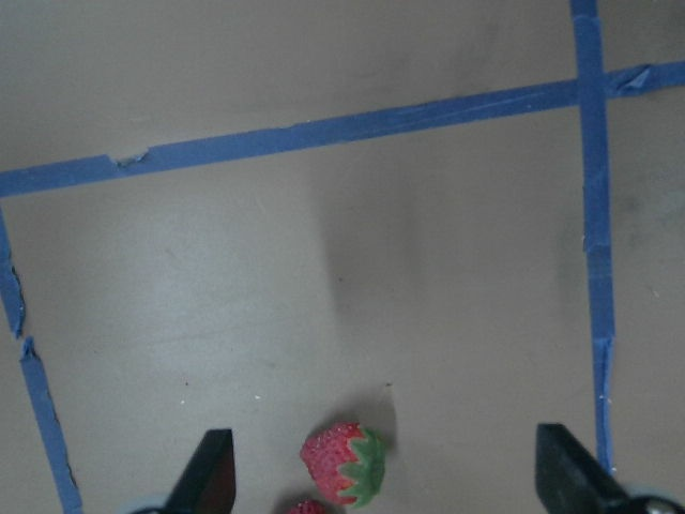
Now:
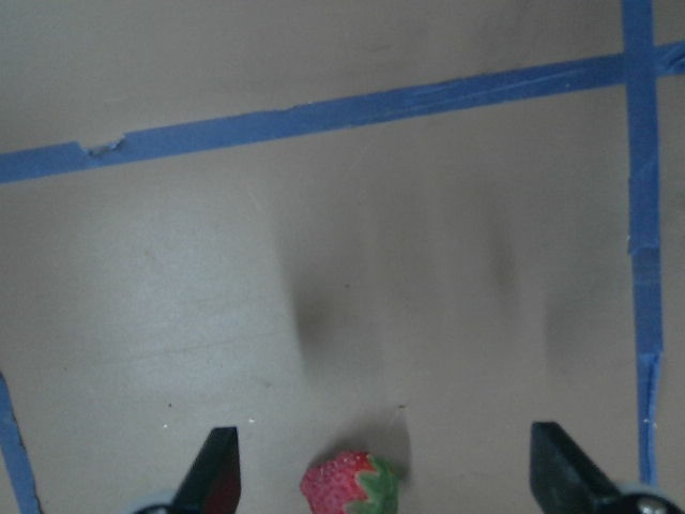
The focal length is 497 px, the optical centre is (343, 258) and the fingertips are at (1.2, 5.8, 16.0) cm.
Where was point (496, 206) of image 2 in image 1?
[469, 210]
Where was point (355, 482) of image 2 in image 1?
[347, 447]
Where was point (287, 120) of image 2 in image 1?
[288, 136]
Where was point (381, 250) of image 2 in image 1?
[370, 248]
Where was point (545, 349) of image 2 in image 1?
[513, 334]
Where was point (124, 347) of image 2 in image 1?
[147, 333]
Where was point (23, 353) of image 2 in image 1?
[57, 338]
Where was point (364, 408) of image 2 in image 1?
[355, 385]
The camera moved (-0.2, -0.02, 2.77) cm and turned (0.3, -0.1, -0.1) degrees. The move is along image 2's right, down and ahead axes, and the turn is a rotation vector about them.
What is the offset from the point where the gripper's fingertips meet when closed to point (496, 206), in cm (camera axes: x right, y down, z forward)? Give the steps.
In image 1: (469, 210)
Lens distortion: small
Without the rotation = (469, 210) rotated by (-0.3, 0.1, 0.1) degrees = (470, 213)
Shift in x = 470 - 496 = -26 px
Pixels from centre = 470 - 343 = 127 px
Depth = (focal length · move right - pixels from centre · move ahead) / shift = (497 · (-0.2) - 127 · 2.77) / (-26) = (-99.4 - 351.79) / (-26) = -451.19 / (-26) = 17.4 cm
Right of the camera = (x - centre x) · depth / focal length = (496 - 343) · 17.4 / 497 = 5.4 cm
Down from the camera = (y - centre y) · depth / focal length = (206 - 258) · 17.4 / 497 = -1.8 cm
Offset = (right, down, depth) - fingertips = (5.4, -1.8, 17.4) - (1.2, 5.8, 16.0) = (4.2, -7.6, 1.4) cm
Would closing now pinch that exact spot? no
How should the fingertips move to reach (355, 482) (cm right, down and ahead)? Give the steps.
In image 1: (347, 447)
Lens distortion: small
Without the rotation = (347, 447) rotated by (-0.3, 0.1, 0.1) degrees = (348, 450)
Shift in y = 450 - 482 = -32 px
Pixels from centre = 450 - 258 = 192 px
Depth = (focal length · move down - pixels from centre · move ahead) / shift = (497 · (-0.02) - 192 · 2.77) / (-32) = (-9.94 - 531.84) / (-32) = -541.78 / (-32) = 16.9 cm
Right of the camera = (x - centre x) · depth / focal length = (355 - 343) · 16.9 / 497 = 0.4 cm
Down from the camera = (y - centre y) · depth / focal length = (482 - 258) · 16.9 / 497 = 7.6 cm
Offset = (right, down, depth) - fingertips = (0.4, 7.6, 16.9) - (1.2, 5.8, 16.0) = (-0.8, 1.8, 0.9) cm
Would closing now pinch that exact spot? no
